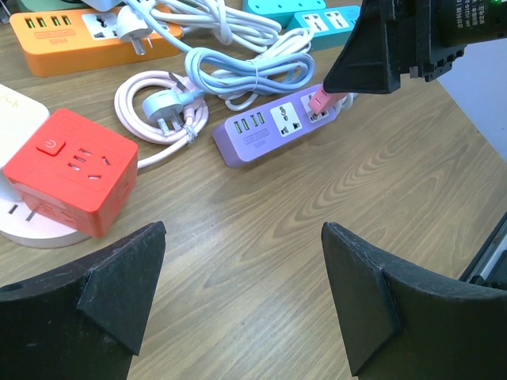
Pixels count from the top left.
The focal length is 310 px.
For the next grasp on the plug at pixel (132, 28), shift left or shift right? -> left
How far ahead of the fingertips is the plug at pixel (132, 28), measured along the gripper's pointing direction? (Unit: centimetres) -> 22.7 centimetres
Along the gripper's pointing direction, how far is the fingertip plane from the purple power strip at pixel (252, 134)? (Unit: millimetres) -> 177 millimetres
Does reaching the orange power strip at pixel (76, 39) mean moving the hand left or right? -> left
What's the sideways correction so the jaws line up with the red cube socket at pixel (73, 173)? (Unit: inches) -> left by 4.3 inches
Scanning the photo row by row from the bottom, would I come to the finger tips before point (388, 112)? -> yes
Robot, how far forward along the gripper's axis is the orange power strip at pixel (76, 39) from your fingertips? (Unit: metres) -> 0.224 metres
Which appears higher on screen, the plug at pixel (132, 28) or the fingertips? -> the plug at pixel (132, 28)
